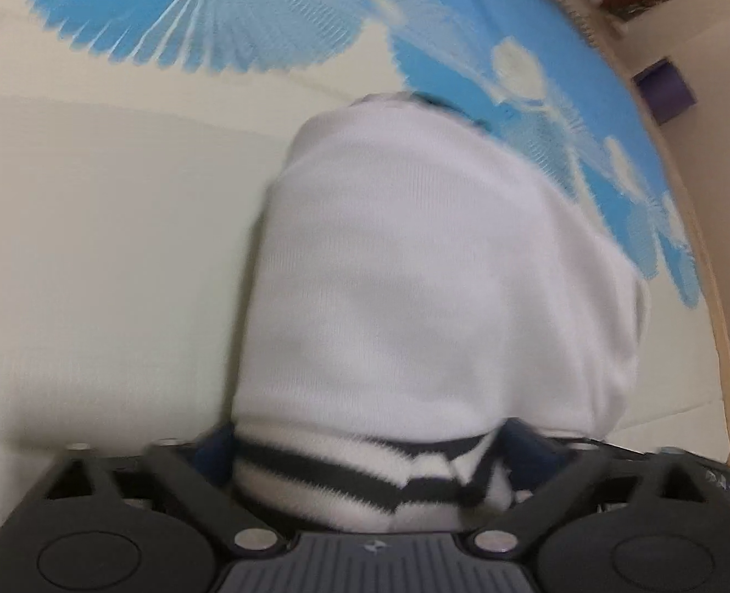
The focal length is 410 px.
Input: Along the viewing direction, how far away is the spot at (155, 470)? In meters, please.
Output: about 0.076 meters
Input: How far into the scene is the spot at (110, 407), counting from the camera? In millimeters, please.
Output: about 109 millimeters
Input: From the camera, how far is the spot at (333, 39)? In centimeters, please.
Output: about 25.1 centimeters
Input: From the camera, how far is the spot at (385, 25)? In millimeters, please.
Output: about 299 millimeters
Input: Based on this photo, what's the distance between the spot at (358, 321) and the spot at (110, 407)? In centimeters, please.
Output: about 8.6 centimeters
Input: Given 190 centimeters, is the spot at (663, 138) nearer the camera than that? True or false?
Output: true
